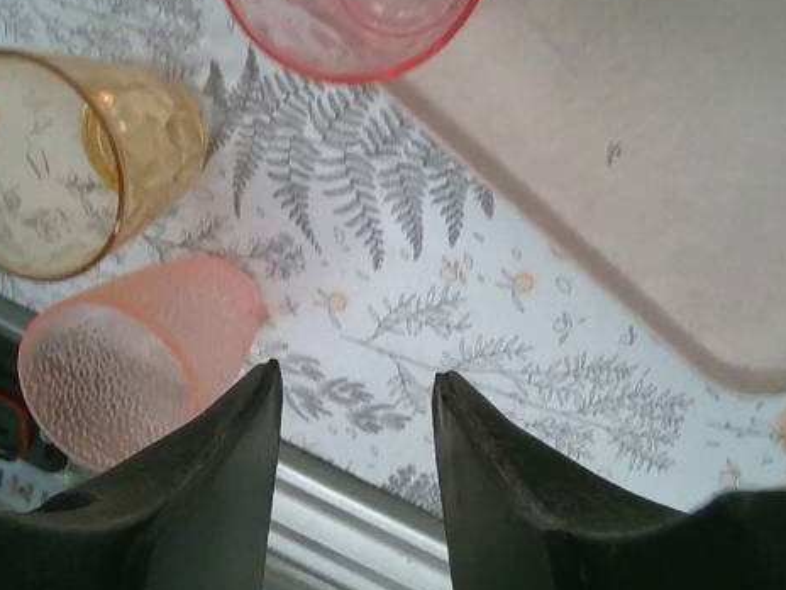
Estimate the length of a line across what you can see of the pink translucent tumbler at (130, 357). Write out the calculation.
Real size ≈ 11.1 cm
Edges: (33, 414), (254, 286)
Size in the image = sqrt((254 - 33)^2 + (414 - 286)^2) = 255 px
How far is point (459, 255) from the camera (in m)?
0.305
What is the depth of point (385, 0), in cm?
27.1
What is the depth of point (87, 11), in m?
0.304
